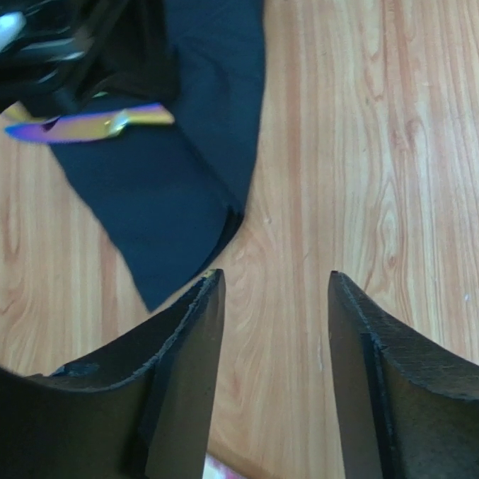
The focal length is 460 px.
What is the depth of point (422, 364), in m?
0.079
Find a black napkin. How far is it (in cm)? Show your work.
Pixel: (160, 179)
Endpoints: (112, 240), (263, 1)
Apparent size = √((263 − 112)² + (240 − 1)²) = 283 px
Real size ≈ 18.7 cm
Distance from the camera = focal length × real size ÷ apparent size = 460 × 18.7 ÷ 283 = 30.4 cm
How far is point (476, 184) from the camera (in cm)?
23.7
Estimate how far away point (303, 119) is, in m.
0.275
